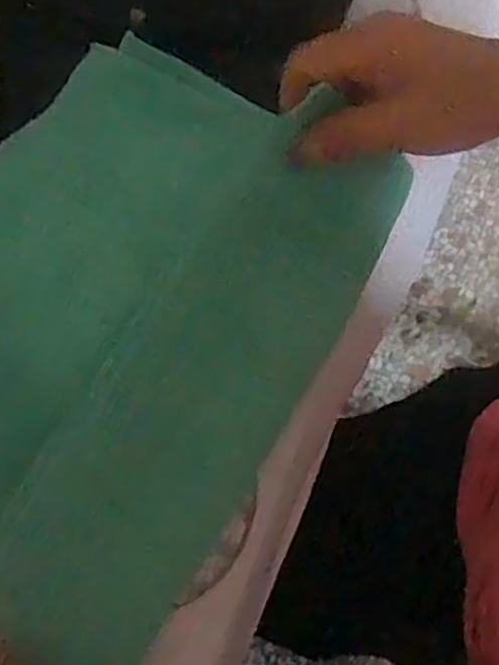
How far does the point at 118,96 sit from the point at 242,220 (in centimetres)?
9.8

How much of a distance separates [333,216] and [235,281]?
6.8 cm

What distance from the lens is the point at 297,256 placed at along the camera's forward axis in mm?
407

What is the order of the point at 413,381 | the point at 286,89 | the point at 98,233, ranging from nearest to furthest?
the point at 286,89 → the point at 98,233 → the point at 413,381

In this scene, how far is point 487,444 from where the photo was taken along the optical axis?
45.3 cm

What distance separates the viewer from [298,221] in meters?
0.405

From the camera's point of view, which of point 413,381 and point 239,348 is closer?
point 239,348

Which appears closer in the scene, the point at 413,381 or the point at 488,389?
the point at 488,389

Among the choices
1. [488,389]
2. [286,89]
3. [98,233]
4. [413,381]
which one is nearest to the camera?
[286,89]

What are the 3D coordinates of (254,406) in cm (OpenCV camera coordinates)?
(0.5, 4.0, 40.5)

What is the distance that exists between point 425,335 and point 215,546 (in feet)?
2.043

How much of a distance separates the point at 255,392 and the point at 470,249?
0.662 meters

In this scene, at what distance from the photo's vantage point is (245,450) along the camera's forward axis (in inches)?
15.76

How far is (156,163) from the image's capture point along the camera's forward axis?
402 mm

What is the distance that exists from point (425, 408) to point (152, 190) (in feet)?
0.997

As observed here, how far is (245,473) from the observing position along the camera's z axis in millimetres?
397

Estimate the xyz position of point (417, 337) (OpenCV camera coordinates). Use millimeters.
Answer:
(229, 5, 943)

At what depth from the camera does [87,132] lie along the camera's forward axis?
39.9 cm

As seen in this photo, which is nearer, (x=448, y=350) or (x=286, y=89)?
(x=286, y=89)

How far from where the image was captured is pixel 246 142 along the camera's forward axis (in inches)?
16.01

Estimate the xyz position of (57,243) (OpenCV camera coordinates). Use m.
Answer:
(-0.100, -0.049, 0.392)

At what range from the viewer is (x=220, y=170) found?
405 mm

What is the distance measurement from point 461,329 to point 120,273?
64.7 centimetres
